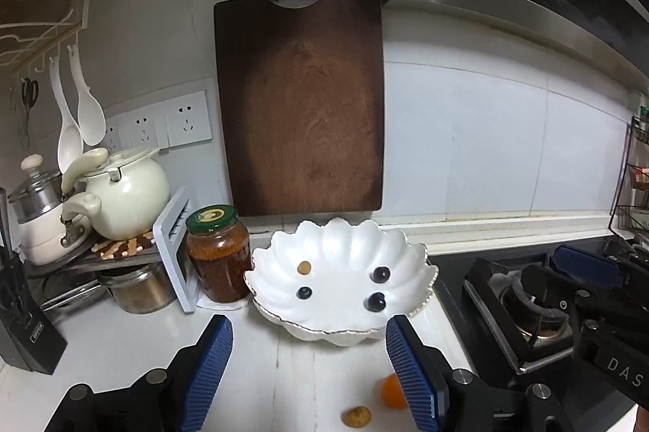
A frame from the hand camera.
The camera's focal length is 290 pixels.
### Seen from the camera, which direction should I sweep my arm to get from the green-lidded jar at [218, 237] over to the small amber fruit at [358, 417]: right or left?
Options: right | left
right

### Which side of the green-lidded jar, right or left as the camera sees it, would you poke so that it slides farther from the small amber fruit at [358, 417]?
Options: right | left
right

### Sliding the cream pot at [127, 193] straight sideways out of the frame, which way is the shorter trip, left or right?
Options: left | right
left

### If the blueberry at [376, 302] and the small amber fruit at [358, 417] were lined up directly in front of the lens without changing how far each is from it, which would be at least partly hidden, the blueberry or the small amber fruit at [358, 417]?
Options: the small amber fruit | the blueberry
the blueberry

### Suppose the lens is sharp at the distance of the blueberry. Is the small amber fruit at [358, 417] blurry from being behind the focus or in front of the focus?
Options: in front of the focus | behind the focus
in front of the focus

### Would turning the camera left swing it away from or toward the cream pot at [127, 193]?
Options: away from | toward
toward

